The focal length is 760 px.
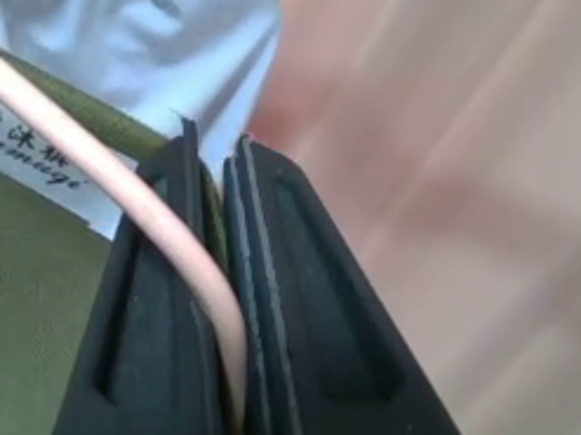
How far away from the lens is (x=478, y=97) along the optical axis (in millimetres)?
652

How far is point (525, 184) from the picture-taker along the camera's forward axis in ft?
2.25

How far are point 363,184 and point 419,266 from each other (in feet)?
0.33

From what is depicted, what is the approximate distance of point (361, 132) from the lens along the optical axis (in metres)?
0.70

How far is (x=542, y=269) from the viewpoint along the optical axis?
2.387 feet

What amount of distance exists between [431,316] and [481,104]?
0.764ft

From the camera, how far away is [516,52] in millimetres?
624

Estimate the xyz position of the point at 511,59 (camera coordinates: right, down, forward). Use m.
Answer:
(0.168, -0.123, 0.628)

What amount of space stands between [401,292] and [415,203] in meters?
0.11

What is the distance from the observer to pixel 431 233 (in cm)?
73.7

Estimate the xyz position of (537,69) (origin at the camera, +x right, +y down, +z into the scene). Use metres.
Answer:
(0.187, -0.115, 0.628)

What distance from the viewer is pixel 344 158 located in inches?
28.18

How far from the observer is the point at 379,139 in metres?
0.70

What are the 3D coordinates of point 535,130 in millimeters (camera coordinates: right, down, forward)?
(193, -71, 656)

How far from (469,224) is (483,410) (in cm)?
23.1

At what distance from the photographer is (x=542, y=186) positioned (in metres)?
0.68
